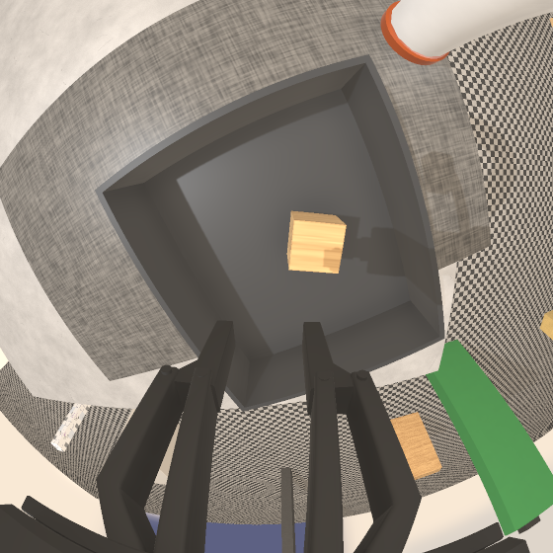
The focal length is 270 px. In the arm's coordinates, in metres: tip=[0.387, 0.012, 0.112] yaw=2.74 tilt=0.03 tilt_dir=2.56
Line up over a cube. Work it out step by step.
Cube: at (315, 242)
Where the gripper would land: (272, 237)
Offset right in the picture: about 0.043 m
Offset up in the picture: about 0.009 m
Picture right, in the arm's axes = (cos(yaw), sin(yaw)) = (cos(2.74), sin(2.74)) = (-0.920, 0.391)
Picture up, in the arm's axes = (-sin(yaw), cos(yaw)) = (-0.391, -0.920)
Move = offset right * picture right + offset up * picture up = 0.043 * (-0.920, 0.391) + 0.009 * (-0.391, -0.920) = (-0.043, 0.009) m
Goal = tip + move = (0.387, 0.012) + (-0.043, 0.009) = (0.344, 0.021) m
Length of the move = sqrt((-0.043)^2 + 0.009^2) = 0.044 m
Lined up to begin with (within 0.02 m)? 0.044 >= 0.02, so no
